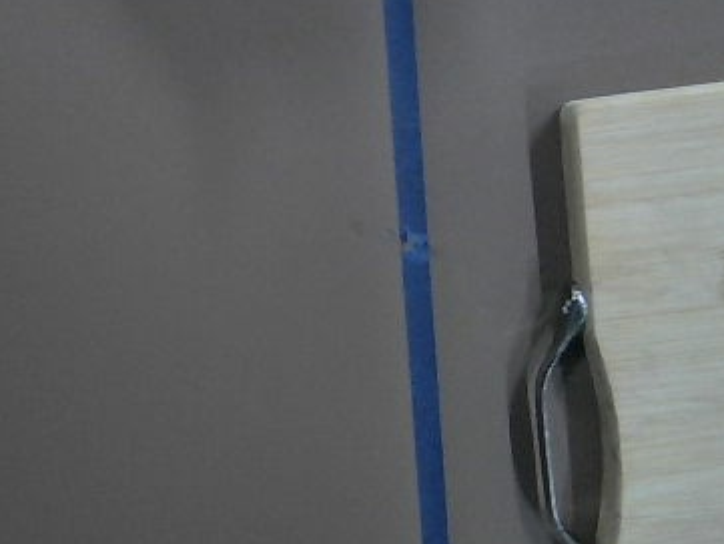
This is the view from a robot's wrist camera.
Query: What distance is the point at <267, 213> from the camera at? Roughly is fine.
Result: 32 cm.
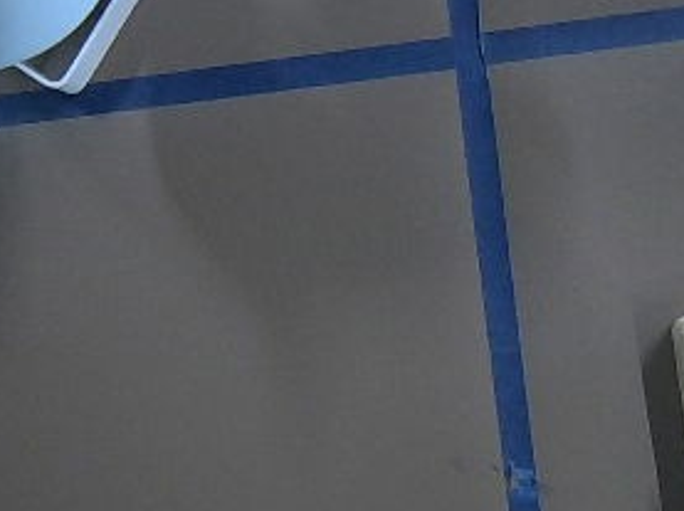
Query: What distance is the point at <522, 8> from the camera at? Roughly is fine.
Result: 35 cm.
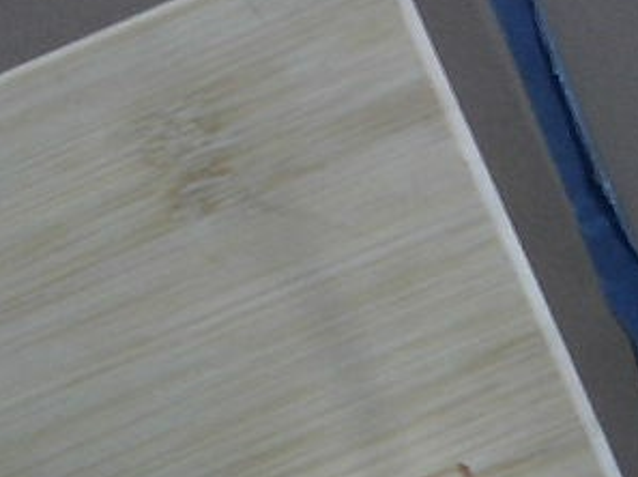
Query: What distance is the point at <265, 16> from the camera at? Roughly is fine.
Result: 16 cm.
